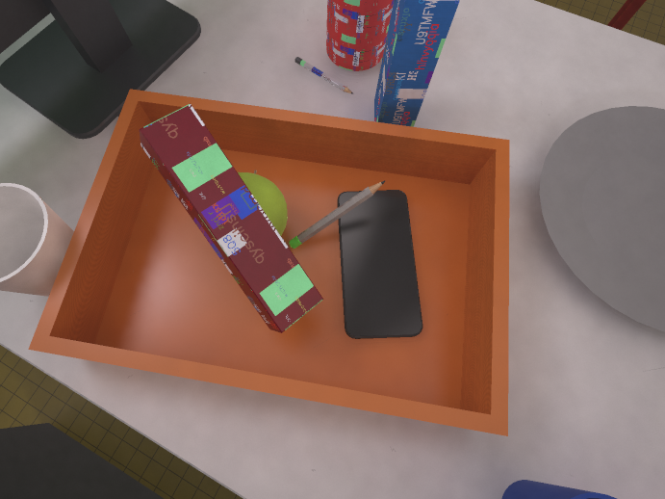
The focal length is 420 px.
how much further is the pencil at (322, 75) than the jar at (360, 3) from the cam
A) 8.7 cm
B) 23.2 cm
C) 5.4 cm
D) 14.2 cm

A

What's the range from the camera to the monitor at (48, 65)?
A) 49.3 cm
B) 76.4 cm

A

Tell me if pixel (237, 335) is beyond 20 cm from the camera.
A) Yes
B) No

A

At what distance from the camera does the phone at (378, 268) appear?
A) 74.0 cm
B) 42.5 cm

B

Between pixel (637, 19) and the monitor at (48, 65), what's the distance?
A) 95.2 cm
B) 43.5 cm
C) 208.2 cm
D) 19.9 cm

C

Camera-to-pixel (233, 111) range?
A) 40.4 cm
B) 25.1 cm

A

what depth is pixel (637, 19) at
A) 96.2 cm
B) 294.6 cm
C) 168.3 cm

C

